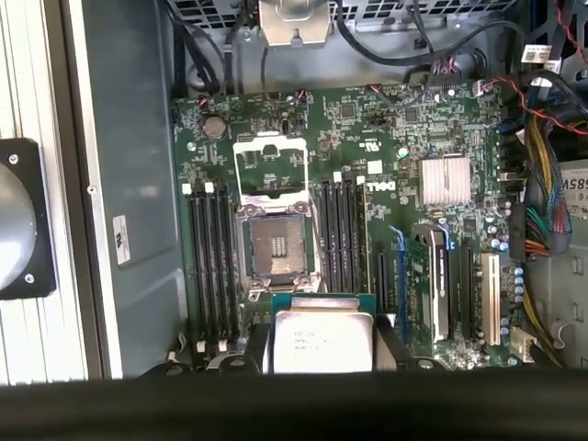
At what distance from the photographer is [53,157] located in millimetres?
362

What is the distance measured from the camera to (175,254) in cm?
33.0

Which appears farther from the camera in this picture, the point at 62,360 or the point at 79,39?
the point at 62,360

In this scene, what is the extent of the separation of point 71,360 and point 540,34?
0.545m

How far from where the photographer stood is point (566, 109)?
27.9 cm

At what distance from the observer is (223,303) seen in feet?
1.142

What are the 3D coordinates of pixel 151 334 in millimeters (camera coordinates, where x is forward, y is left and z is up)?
(270, 108, -82)

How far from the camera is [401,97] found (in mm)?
336

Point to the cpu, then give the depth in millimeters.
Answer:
[322,339], 185 millimeters

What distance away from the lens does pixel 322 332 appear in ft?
0.606

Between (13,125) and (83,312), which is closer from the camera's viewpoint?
(83,312)

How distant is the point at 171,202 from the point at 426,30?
0.952 feet

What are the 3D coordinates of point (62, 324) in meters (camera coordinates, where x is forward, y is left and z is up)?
(0.374, 0.241, -0.104)

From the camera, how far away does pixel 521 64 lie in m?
0.304

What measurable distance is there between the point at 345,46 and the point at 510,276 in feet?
0.892

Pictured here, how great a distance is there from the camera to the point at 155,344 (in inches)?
11.03

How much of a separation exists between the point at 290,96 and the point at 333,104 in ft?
0.134
